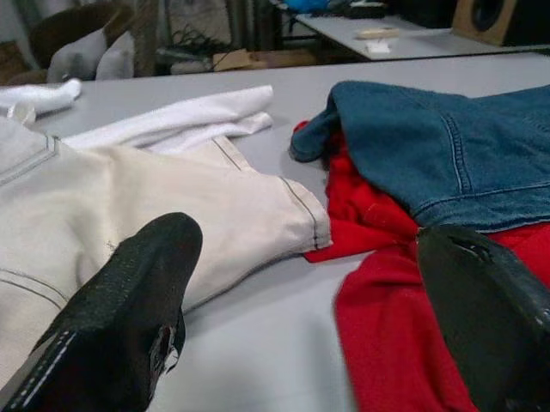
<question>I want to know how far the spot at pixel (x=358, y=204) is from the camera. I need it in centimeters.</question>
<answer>29.1 cm</answer>
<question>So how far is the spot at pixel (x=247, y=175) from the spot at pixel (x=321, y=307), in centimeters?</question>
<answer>13.1 cm</answer>
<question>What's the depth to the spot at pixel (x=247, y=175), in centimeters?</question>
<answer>30.7 cm</answer>
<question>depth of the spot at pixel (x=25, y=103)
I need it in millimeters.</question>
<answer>501 mm</answer>
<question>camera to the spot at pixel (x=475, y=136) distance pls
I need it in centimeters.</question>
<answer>30.2 cm</answer>
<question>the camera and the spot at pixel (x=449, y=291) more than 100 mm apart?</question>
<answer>no</answer>
